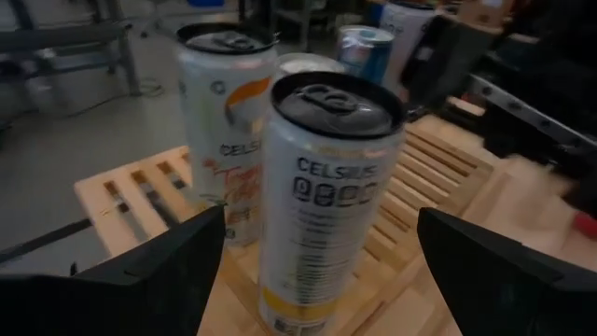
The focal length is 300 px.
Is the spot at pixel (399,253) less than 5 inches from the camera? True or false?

false

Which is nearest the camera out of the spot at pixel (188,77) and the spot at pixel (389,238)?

the spot at pixel (188,77)

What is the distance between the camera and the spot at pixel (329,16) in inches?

147 inches

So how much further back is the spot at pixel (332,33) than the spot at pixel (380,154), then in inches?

153 inches

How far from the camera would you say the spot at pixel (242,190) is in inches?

8 inches

